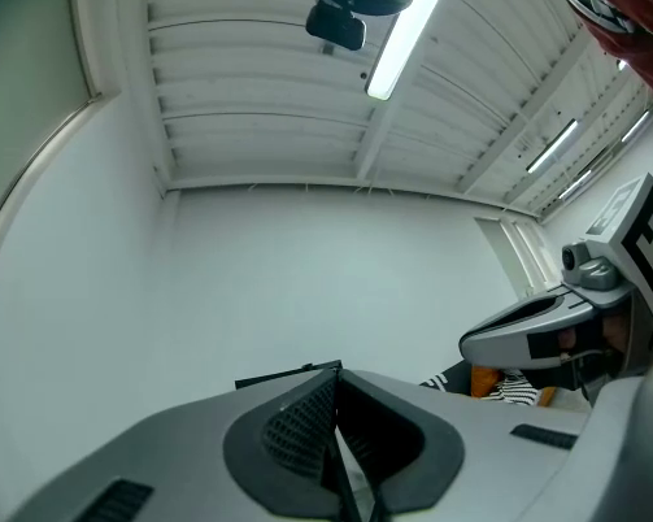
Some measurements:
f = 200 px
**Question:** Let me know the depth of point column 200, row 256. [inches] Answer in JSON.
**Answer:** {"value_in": 58.4}

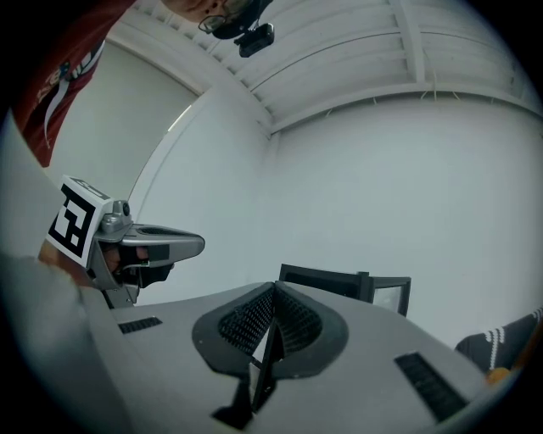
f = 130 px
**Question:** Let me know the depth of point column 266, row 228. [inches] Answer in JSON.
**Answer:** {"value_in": 51.8}

